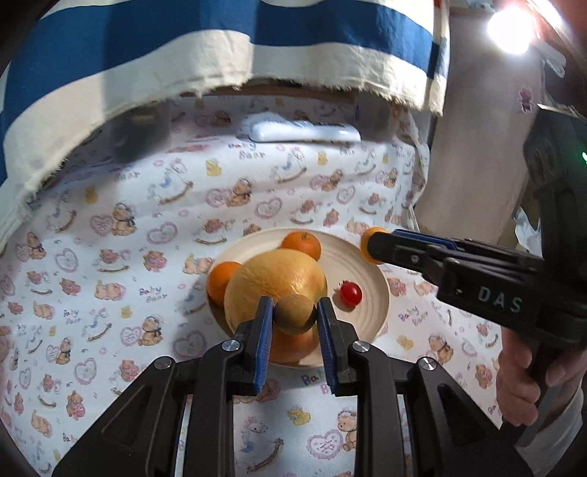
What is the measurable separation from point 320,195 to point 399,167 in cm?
17.0

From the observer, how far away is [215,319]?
181mm

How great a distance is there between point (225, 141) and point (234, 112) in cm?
10.4

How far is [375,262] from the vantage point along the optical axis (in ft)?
0.496

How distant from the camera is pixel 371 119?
0.313 m

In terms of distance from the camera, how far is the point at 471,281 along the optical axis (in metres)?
0.063

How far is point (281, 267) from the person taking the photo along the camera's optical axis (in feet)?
0.491

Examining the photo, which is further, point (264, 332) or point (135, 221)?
point (135, 221)

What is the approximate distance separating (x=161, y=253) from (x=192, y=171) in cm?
10.8

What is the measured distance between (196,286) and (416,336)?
10.17 inches

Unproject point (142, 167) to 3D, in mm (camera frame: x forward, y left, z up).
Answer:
(174, 145, 74)

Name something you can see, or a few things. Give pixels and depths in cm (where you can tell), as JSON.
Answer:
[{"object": "cherry tomato", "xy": [350, 292], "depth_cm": 22.6}, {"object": "big yellow grapefruit", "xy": [275, 283], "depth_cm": 14.0}, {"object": "orange", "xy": [222, 281]}, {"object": "cream plate", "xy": [380, 294], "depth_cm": 23.2}, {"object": "small brown round fruit", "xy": [294, 312], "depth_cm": 11.6}]

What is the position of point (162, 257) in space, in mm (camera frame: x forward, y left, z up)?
(240, 157, -15)

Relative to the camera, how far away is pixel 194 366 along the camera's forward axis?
0.071 metres

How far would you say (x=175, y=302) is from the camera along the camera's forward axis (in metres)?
0.223

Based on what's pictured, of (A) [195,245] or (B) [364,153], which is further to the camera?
(B) [364,153]

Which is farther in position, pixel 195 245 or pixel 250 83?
pixel 250 83

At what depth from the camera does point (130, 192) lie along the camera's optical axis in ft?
0.558
